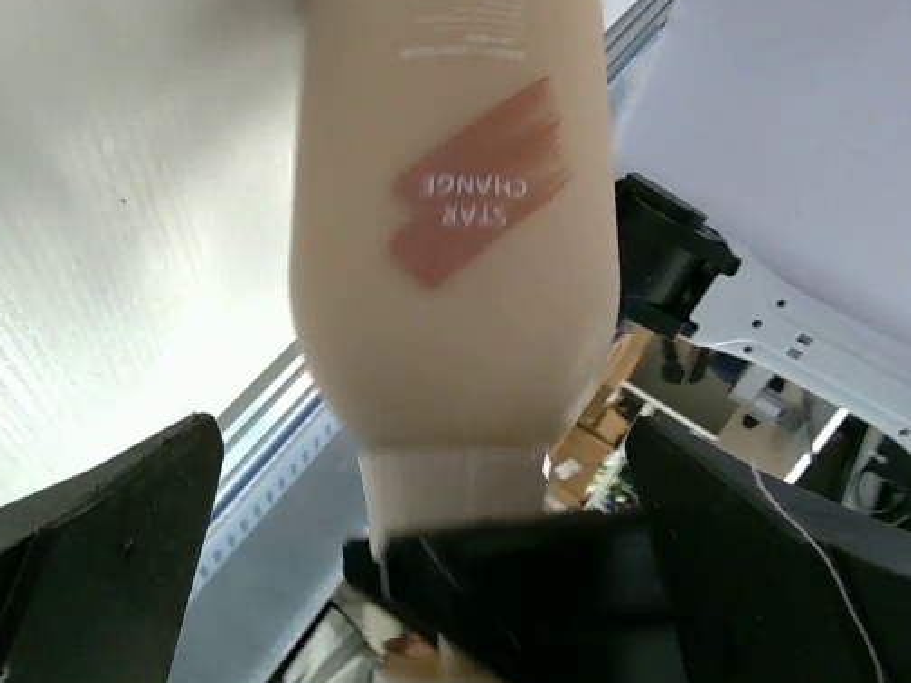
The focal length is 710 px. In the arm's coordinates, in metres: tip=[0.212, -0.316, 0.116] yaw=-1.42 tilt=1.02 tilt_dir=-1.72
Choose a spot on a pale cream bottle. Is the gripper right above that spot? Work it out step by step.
Pale cream bottle: pixel (456, 259)
Where the gripper would land: (422, 422)
Offset right in the picture ~ 0.028 m
Offset up in the picture ~ 0.018 m
Picture right, in the arm's axes = (cos(yaw), sin(yaw)) = (cos(-1.42), sin(-1.42)) = (0.150, -0.989)
Picture up, in the arm's axes = (-sin(yaw), cos(yaw)) = (0.989, 0.150)
Move = offset right * picture right + offset up * picture up = 0.028 * (0.150, -0.989) + 0.018 * (0.989, 0.150) = (0.022, -0.025) m
Target = tip + move = (0.212, -0.316) + (0.022, -0.025) = (0.234, -0.341) m
Length of the move = sqrt(0.022**2 + (-0.025)**2) = 0.033 m
Lined up (within 0.02 m)? 0.033 >= 0.02, so no
